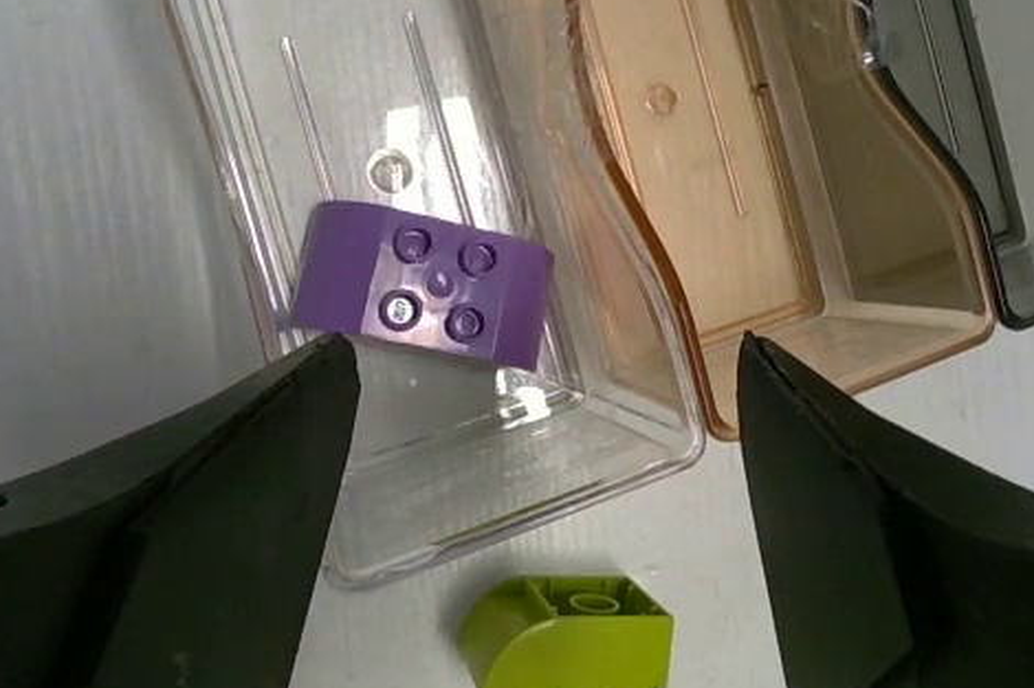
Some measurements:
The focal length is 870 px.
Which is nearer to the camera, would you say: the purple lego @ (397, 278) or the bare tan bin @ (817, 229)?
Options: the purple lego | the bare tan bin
the purple lego

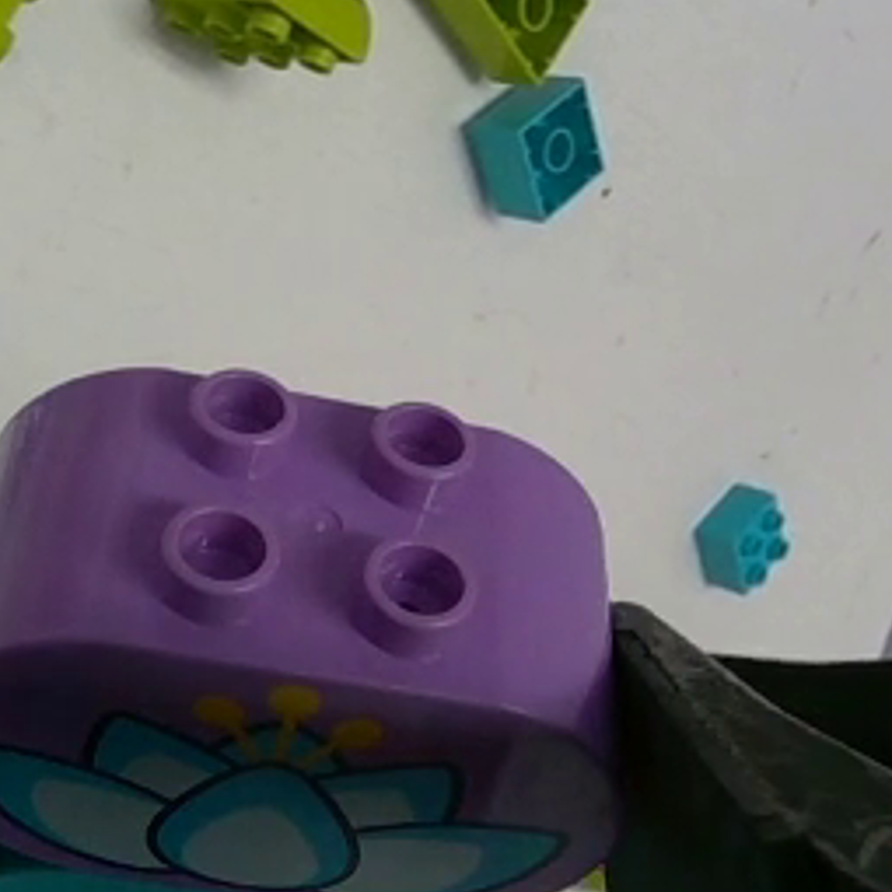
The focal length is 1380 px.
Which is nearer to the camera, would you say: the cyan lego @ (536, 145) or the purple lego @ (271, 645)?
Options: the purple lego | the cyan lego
the purple lego

